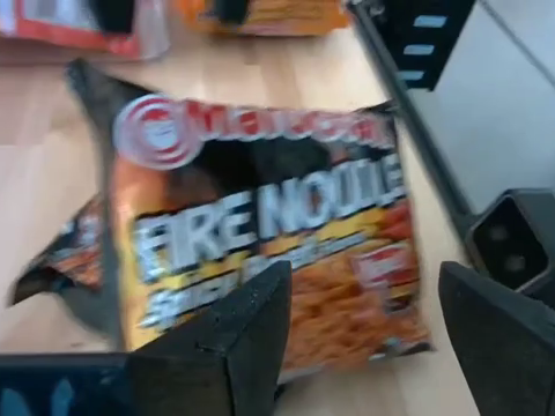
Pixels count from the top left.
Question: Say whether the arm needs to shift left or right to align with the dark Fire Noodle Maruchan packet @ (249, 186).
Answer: Left.

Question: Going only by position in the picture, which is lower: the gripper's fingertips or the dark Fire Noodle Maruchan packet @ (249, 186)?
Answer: The gripper's fingertips.

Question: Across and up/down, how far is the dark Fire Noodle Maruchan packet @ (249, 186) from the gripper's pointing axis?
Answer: 3.7 cm left / 2.2 cm up.

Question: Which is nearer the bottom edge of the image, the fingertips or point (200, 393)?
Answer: Point (200, 393).

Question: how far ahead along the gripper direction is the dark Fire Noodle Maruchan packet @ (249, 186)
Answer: 1.9 cm.

